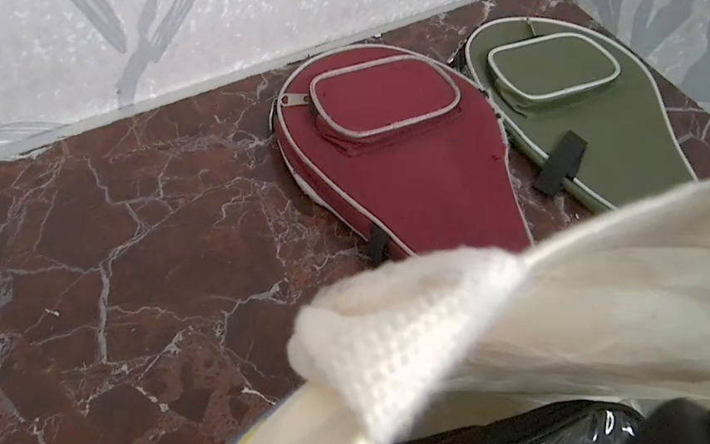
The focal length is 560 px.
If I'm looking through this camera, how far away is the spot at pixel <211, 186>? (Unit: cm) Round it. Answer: Approximately 49 centimeters
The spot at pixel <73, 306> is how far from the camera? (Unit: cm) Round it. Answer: Approximately 39 centimeters
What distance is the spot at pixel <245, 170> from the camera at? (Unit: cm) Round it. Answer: Approximately 51 centimeters
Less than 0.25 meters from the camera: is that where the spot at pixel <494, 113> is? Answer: No
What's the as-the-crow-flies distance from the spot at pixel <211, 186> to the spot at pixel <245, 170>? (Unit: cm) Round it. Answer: Approximately 4 centimeters
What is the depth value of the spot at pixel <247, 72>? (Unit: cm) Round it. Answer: Approximately 60 centimeters
